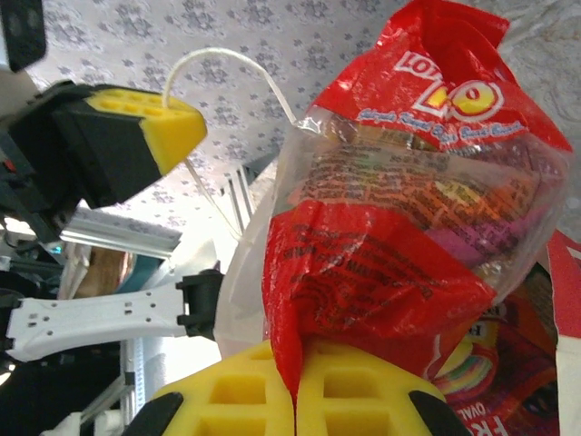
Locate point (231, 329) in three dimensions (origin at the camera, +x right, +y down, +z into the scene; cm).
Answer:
(-3.6, 6.7, 21.5)

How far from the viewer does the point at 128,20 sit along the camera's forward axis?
1.561 feet

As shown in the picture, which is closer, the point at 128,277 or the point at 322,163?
the point at 322,163

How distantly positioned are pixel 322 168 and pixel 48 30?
541mm

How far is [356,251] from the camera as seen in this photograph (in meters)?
0.079

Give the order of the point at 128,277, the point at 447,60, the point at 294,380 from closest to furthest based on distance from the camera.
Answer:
the point at 294,380 → the point at 447,60 → the point at 128,277

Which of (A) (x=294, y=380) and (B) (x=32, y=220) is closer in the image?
(A) (x=294, y=380)

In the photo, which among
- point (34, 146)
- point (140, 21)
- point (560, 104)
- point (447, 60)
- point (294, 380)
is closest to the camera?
point (294, 380)

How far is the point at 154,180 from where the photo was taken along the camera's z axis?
20.8 centimetres

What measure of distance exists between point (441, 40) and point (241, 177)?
2.088ft

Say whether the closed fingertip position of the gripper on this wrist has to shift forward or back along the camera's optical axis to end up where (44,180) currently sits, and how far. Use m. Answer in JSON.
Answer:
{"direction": "forward", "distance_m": 0.089}

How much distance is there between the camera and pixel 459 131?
0.323 feet

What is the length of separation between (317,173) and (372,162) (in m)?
0.015

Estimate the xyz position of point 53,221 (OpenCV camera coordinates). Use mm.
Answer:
(-132, 2, 194)

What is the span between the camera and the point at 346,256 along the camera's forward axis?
7.8 cm

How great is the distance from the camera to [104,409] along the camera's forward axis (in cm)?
87.0

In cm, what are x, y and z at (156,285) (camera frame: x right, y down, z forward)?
(-33.2, 16.5, 86.9)

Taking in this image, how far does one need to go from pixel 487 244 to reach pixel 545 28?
41.2cm

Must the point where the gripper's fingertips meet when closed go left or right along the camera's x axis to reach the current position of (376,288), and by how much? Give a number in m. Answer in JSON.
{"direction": "right", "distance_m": 0.019}

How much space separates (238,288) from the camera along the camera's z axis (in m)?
0.230

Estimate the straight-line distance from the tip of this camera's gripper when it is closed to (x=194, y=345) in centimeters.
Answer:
66.9

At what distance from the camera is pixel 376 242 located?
0.081 metres

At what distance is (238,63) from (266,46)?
2.03 inches

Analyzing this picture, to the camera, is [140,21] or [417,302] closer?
[417,302]

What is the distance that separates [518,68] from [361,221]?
0.413 m

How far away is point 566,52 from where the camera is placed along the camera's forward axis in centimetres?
35.3

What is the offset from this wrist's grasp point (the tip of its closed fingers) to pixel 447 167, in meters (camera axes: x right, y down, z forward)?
(0.040, -0.049, 0.001)
